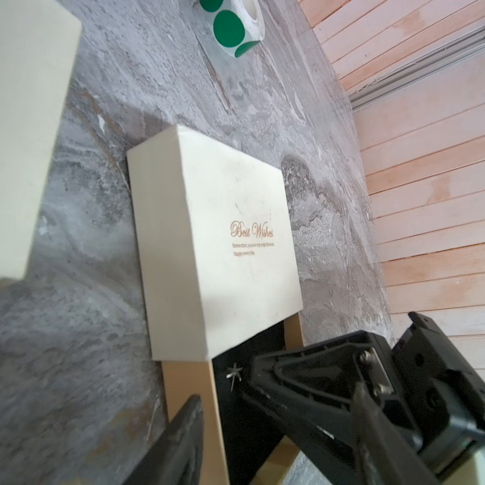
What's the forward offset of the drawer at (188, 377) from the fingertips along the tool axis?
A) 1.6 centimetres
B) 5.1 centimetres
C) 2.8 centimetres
A
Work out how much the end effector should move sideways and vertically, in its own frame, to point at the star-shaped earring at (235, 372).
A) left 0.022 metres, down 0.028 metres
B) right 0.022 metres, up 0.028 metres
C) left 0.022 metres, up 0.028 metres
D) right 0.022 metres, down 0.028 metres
A
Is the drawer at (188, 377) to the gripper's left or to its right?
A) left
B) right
A
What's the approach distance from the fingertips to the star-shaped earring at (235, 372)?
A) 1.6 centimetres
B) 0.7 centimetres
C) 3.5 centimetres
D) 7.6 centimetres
C
